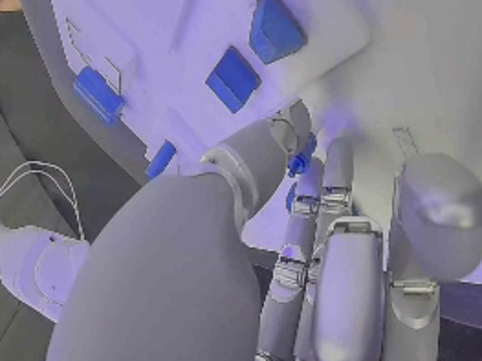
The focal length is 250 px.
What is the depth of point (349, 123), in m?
0.120
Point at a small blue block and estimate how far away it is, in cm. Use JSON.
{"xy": [275, 33], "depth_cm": 8.6}
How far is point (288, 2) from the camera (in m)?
0.084
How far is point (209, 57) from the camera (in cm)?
13.7
